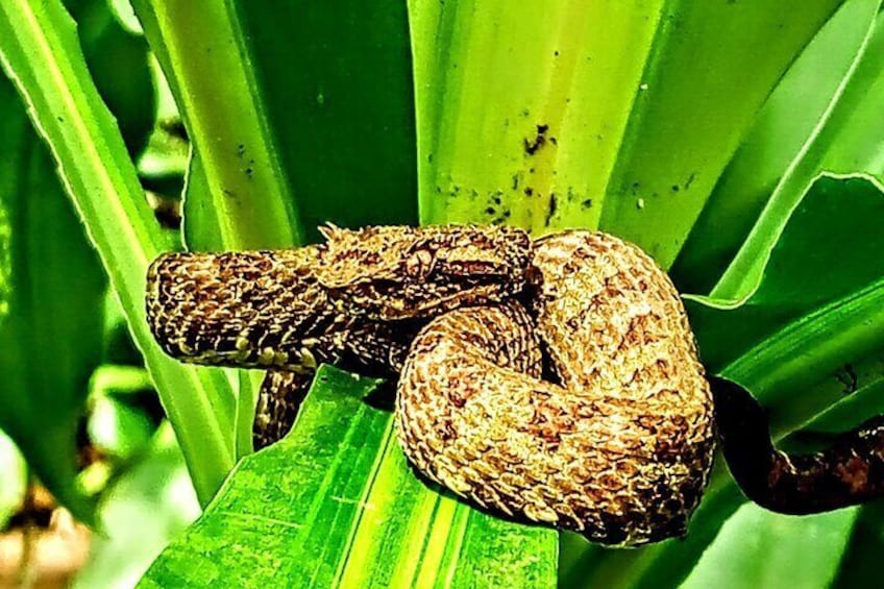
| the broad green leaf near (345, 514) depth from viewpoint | 28.4 centimetres |
